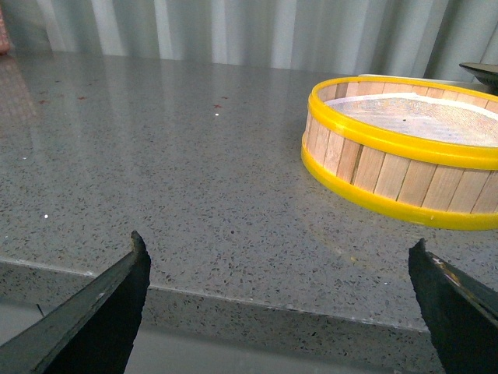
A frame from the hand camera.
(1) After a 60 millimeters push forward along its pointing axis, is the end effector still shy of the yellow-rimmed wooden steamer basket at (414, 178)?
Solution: yes
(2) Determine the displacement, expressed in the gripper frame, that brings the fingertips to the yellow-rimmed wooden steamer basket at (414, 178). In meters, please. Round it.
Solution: right: 0.11 meters / down: 0.04 meters / forward: 0.12 meters
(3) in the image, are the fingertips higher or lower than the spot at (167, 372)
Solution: higher
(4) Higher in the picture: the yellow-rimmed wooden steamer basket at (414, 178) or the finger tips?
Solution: the yellow-rimmed wooden steamer basket at (414, 178)
